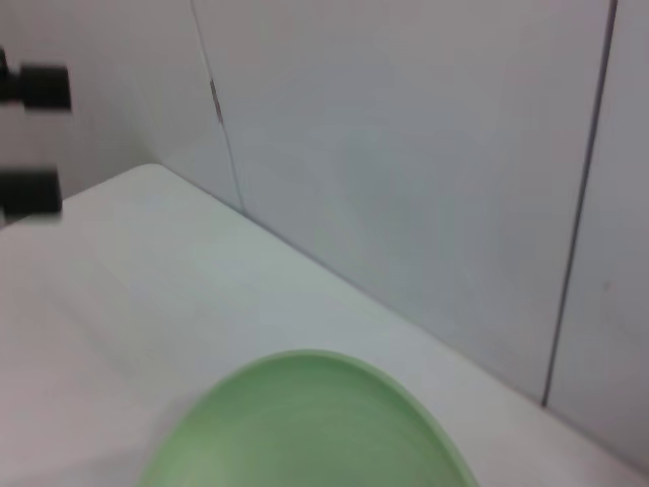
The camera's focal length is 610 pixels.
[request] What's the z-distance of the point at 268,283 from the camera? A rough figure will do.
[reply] Around 610 millimetres.
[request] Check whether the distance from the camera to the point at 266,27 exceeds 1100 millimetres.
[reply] No.
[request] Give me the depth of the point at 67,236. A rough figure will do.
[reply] Around 722 millimetres.
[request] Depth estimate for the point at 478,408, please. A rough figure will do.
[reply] Around 472 millimetres.
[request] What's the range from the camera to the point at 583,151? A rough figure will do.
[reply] Around 321 millimetres.
